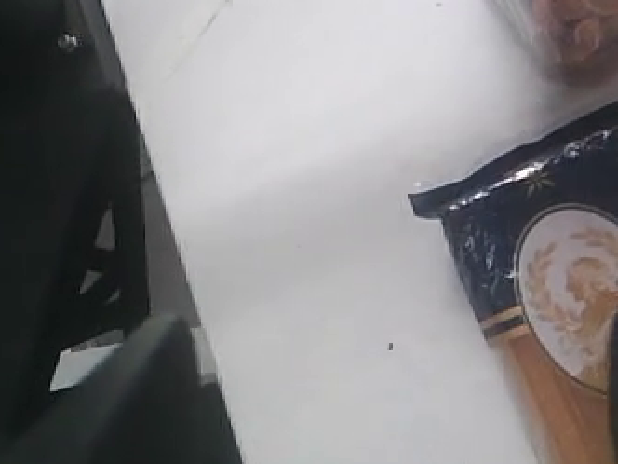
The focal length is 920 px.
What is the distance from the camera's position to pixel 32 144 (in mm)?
466

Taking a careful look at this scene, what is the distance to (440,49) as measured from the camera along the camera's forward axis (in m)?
0.411

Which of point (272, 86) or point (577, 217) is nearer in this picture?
point (577, 217)

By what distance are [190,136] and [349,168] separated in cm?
8.5

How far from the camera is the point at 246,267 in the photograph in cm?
41.1

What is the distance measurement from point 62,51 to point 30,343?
0.476 ft

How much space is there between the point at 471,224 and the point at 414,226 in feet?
0.144

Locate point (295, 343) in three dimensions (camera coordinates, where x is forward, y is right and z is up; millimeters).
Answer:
(391, -6, -46)

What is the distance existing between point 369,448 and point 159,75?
21.6 cm

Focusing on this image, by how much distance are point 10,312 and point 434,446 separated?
23.3 centimetres

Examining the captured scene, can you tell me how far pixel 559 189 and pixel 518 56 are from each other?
3.22 inches

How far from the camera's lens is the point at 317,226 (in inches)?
15.92

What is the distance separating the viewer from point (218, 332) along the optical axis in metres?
0.406

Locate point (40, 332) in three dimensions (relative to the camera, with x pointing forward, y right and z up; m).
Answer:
(0.470, -0.131, -0.048)

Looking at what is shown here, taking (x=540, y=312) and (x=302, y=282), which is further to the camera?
(x=302, y=282)

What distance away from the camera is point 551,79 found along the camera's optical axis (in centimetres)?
38.3

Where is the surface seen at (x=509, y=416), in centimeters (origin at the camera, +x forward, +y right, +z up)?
(34.7, 7.5, -6.9)

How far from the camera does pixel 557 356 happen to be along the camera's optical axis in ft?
1.052

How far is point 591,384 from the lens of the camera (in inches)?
12.37

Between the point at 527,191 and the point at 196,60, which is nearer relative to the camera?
the point at 527,191

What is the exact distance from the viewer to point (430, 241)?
1.252ft
